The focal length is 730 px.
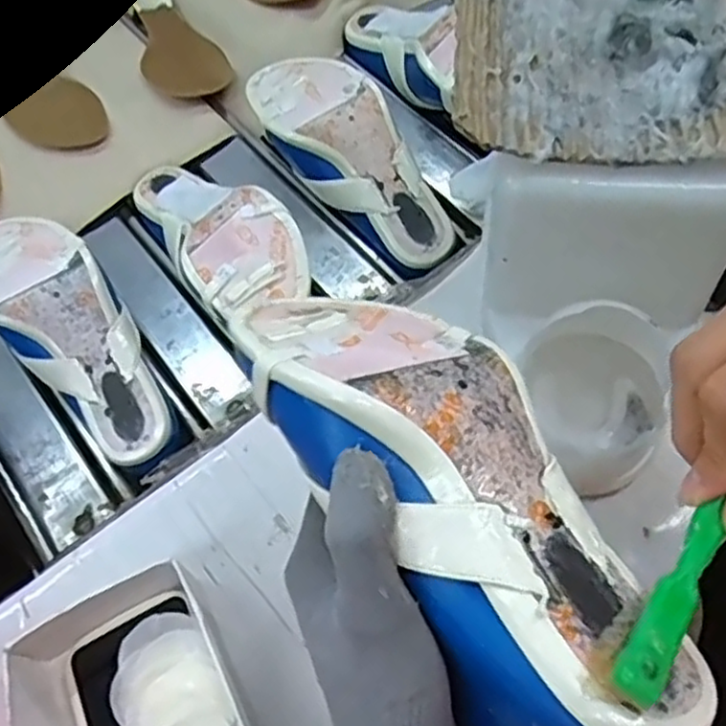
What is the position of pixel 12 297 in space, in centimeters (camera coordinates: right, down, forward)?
(-25.3, -4.7, 52.8)

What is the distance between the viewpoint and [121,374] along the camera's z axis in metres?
0.528

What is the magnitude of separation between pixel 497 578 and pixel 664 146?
0.774ft

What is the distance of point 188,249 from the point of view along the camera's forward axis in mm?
535

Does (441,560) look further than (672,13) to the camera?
No

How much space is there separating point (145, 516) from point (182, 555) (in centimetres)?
3.8

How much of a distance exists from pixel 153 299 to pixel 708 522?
0.466m

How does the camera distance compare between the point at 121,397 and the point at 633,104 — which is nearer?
the point at 633,104

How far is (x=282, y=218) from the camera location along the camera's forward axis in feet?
1.770

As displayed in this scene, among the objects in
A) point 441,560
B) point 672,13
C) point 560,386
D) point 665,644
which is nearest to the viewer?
point 665,644

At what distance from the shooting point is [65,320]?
525 mm

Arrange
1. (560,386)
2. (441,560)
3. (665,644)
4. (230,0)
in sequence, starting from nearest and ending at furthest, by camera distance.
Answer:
(665,644) < (441,560) < (560,386) < (230,0)

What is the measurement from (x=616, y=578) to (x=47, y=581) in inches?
14.17

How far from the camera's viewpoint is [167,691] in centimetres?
39.2

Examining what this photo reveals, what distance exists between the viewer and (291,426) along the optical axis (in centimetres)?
28.2

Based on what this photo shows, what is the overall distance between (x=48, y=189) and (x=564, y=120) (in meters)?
0.480

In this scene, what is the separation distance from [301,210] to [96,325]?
0.197m

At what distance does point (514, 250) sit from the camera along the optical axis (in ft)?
1.347

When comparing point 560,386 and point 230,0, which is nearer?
point 560,386

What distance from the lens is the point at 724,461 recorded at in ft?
0.751

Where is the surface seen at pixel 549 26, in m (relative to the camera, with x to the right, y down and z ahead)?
(0.104, -0.187, 0.407)

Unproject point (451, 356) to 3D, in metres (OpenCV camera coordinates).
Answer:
(0.035, -0.002, 0.290)

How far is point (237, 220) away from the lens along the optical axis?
54.1cm
